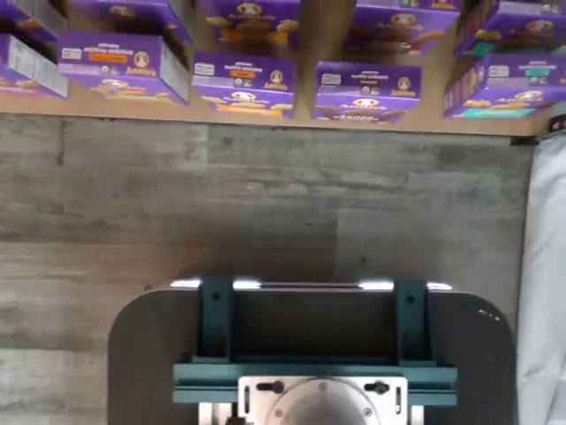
Question: What is the range offset of pixel <309, 270> behind pixel <539, 31>?
[A] 16.0 inches [B] 30.2 inches [C] 8.5 inches
Answer: C

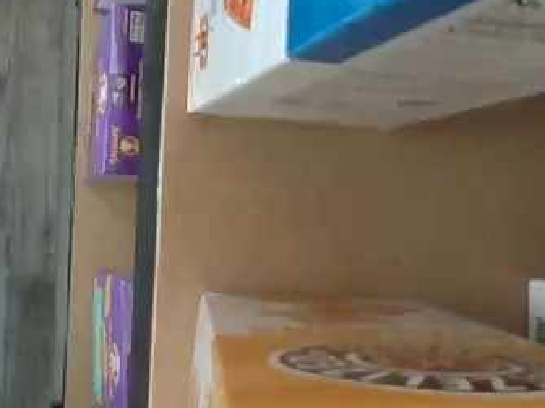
Question: What is the range offset of pixel <90, 227> behind pixel <274, 97>?
[A] 2.9 inches [B] 6.1 inches [C] 13.0 inches [D] 27.5 inches
Answer: D

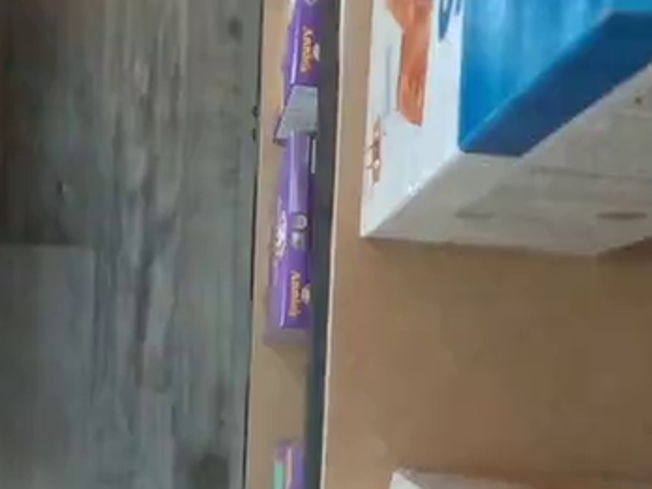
Question: What is the range offset of pixel <231, 115> behind pixel <400, 375>?
[A] 123.3 inches [B] 59.9 inches [C] 29.1 inches
Answer: C

